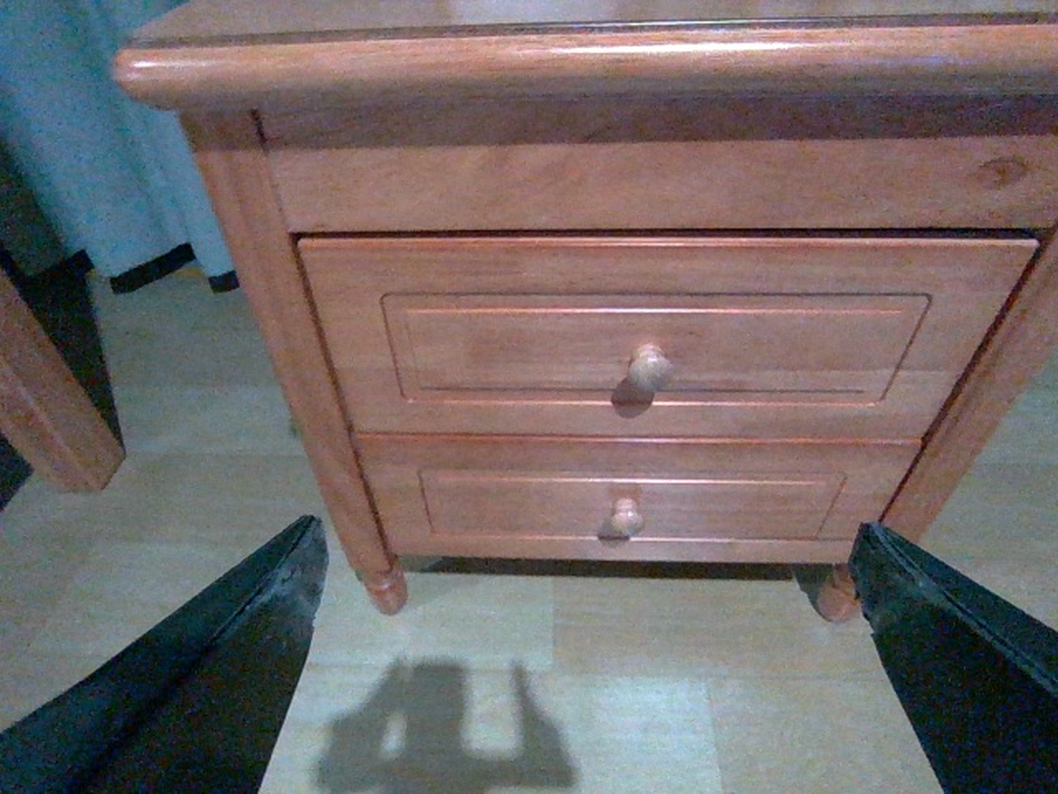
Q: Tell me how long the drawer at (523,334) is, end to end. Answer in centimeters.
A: 35.9 cm
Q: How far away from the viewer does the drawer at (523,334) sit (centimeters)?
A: 36.5 cm
